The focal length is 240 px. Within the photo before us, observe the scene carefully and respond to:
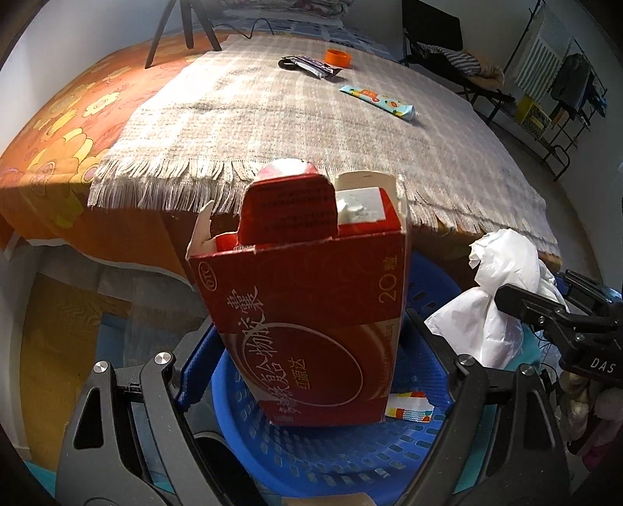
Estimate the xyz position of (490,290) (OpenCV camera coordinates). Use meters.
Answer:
(0.114, 0.029, 0.120)

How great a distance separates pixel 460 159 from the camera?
24.7 centimetres

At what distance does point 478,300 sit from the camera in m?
0.123

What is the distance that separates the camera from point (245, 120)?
190 millimetres

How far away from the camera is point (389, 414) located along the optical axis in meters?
0.237

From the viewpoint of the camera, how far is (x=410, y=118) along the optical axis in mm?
256

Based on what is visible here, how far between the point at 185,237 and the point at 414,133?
26.9 centimetres

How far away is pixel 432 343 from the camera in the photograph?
0.079 meters

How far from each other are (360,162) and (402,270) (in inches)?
5.71

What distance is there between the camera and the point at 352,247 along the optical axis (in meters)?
0.067

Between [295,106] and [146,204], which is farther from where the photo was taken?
[295,106]

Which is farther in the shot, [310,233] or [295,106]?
[295,106]

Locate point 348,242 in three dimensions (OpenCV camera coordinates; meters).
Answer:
(0.010, -0.001, 0.066)

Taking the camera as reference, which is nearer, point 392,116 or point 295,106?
point 295,106

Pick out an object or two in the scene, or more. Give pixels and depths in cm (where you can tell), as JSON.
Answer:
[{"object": "blue perforated basket", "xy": [331, 459]}, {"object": "medicine box", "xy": [307, 311], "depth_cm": 7.7}, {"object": "small striped scrap", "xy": [409, 407], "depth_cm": 22.4}]

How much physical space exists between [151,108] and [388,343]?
0.291 metres

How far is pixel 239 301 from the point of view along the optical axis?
0.253ft

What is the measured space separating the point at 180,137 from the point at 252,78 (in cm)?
14.5
